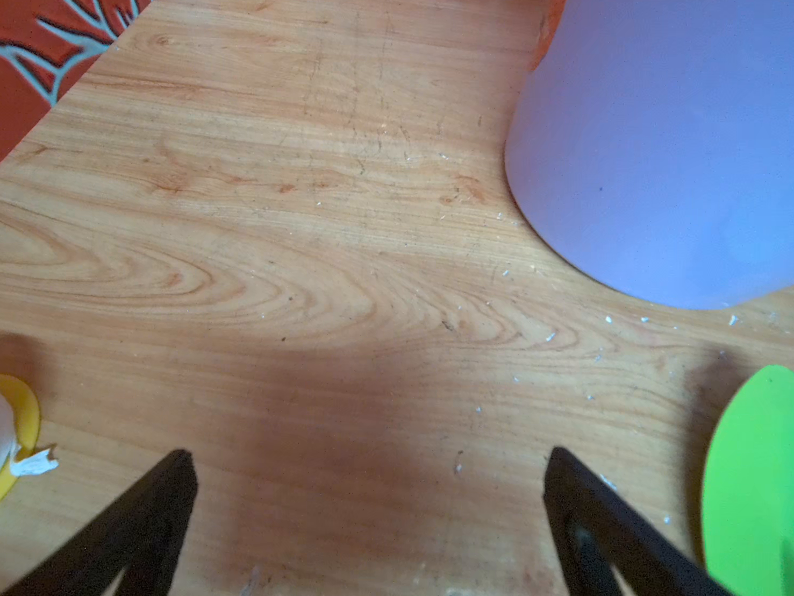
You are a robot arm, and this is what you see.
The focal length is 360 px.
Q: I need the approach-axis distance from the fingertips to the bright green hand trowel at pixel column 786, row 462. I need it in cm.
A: 3.2 cm
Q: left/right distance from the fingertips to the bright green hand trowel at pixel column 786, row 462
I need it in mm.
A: 169 mm to the right
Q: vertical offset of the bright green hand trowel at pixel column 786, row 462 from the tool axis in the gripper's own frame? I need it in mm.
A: 44 mm down
